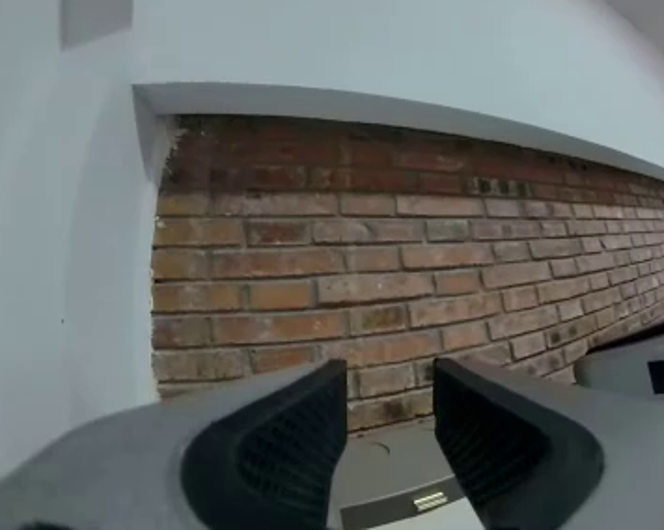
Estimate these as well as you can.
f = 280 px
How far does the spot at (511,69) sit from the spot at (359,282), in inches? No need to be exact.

approx. 26 inches

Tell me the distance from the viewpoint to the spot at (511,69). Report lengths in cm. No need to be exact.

approx. 51 centimeters

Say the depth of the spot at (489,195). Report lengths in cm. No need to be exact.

approx. 62 centimeters

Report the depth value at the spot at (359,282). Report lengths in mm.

approx. 542 millimeters

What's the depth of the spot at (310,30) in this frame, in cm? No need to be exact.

approx. 44 centimeters

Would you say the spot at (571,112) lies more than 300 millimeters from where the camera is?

yes

